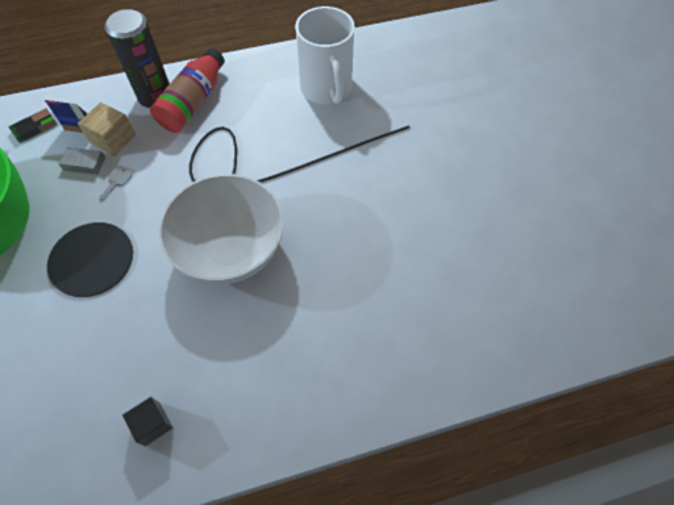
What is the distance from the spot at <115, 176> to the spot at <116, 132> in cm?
about 6.1 cm
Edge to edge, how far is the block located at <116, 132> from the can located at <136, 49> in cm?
about 4.6 cm
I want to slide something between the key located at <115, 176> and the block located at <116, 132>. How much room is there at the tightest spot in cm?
about 2.0 cm
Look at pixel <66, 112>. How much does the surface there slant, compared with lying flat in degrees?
about 90°
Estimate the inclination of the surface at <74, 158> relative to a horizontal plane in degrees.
about 1°
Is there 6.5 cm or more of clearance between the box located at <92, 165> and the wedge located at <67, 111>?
no
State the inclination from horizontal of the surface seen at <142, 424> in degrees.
about 0°
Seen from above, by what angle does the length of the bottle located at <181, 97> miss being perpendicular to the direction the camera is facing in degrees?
about 65°
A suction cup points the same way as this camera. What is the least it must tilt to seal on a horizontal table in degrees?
about 28°
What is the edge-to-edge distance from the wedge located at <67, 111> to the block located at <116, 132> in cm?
about 0.7 cm
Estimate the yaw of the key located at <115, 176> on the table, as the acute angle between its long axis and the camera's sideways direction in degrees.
about 64°
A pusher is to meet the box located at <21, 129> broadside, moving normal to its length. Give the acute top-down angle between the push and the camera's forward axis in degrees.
about 38°
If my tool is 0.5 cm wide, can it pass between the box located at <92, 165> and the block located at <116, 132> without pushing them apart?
yes
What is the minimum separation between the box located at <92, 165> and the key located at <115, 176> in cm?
about 1.6 cm
